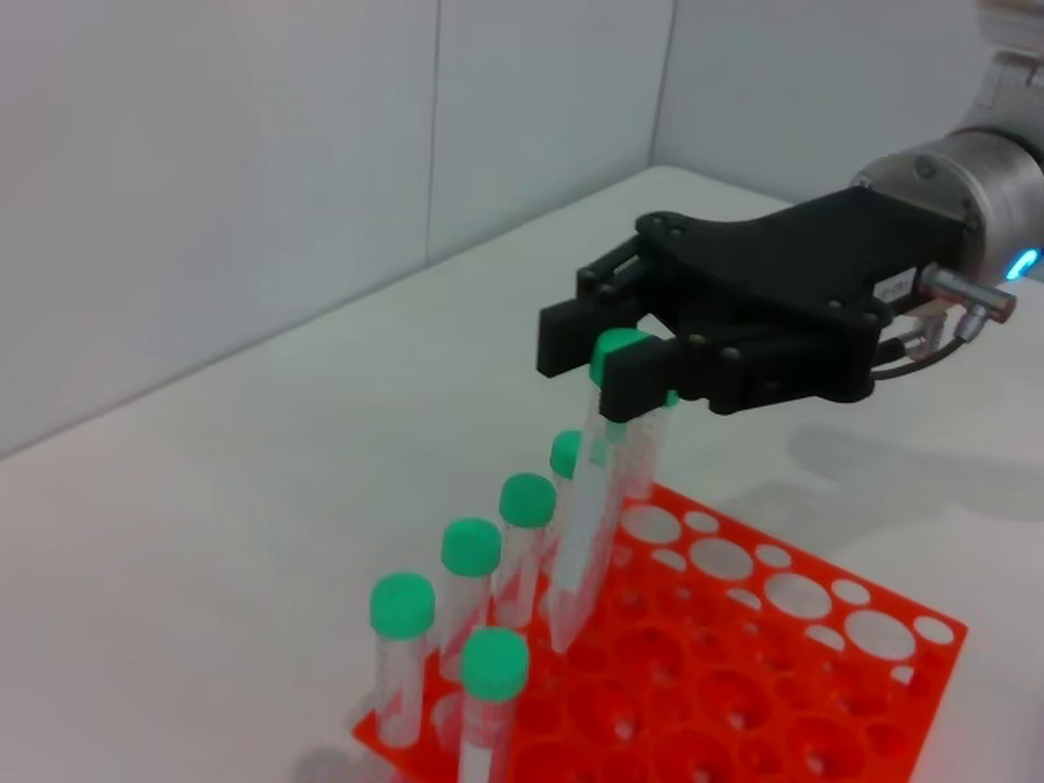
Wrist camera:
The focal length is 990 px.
What is the camera-frame offset (left/right, up/down, forward/back) of the cap at (495, 664) relative to the test tube at (403, 596)? (Unit: cm) Use signs: + is right and down and forward. Answer in JSON. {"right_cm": 3.0, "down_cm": 1.7, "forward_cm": -1.8}
is the cap at (495, 664) less than 3 centimetres across
Answer in JSON. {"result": true}
